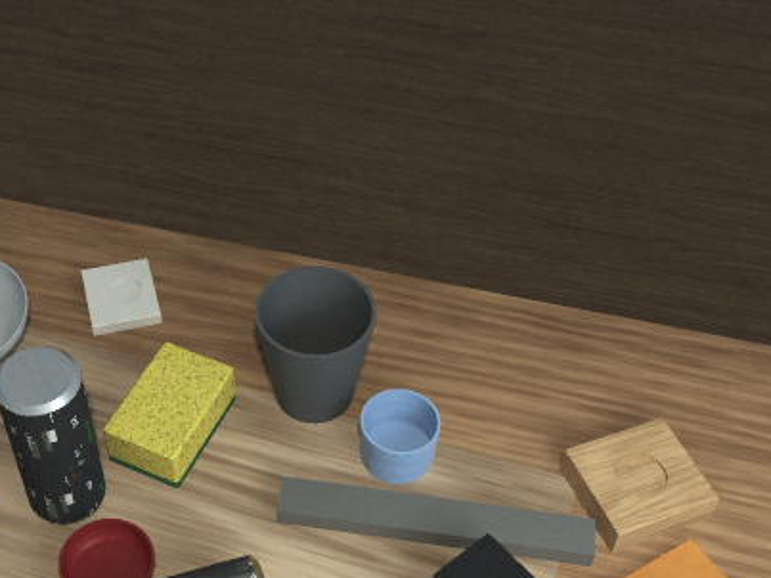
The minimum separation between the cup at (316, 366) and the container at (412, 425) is 0.018 m.
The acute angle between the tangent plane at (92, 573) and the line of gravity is 90 deg.
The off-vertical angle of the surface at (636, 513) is 90 deg.
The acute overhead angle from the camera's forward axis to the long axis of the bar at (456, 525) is 87 deg.
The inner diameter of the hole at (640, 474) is 0.036 m.
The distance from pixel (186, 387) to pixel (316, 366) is 0.100 m.
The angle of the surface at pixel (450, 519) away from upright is 90 deg.
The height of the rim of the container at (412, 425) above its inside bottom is 0.034 m.
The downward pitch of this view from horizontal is 48 deg.
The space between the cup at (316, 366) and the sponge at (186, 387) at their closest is 0.024 m.
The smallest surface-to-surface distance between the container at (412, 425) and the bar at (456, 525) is 0.015 m.
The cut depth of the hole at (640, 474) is 0.004 m.
